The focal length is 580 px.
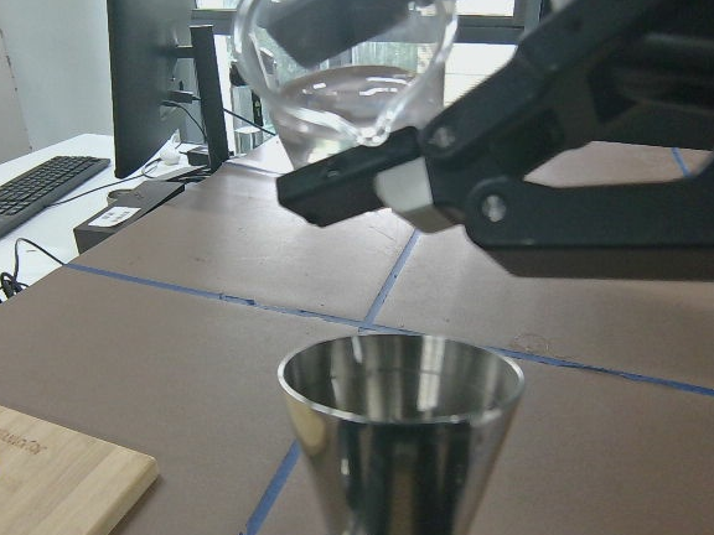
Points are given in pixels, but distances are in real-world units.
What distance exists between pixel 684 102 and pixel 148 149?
0.978m

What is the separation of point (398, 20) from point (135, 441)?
0.423 m

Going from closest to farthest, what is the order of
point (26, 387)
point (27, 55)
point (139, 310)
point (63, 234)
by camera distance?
1. point (26, 387)
2. point (139, 310)
3. point (63, 234)
4. point (27, 55)

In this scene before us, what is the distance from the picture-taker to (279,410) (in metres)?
0.496

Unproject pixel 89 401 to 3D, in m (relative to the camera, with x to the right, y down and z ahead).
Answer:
(-0.234, 0.118, 0.502)

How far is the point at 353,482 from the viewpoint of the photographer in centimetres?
19.4

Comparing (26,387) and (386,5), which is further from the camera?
(26,387)

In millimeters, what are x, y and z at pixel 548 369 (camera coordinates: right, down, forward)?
(181, 96, 549)

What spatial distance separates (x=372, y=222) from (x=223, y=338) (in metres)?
0.331

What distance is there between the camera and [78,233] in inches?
35.51

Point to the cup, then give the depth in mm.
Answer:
(346, 52), 145 mm

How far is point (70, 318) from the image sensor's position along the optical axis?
0.616 meters

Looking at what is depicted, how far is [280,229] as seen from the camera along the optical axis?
0.821 meters

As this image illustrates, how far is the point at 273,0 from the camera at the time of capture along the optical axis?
0.140 meters

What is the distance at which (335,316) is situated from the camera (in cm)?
62.5

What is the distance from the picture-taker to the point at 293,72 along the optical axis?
0.473ft

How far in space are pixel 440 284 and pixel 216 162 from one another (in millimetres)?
647

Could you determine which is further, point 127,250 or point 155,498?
point 127,250
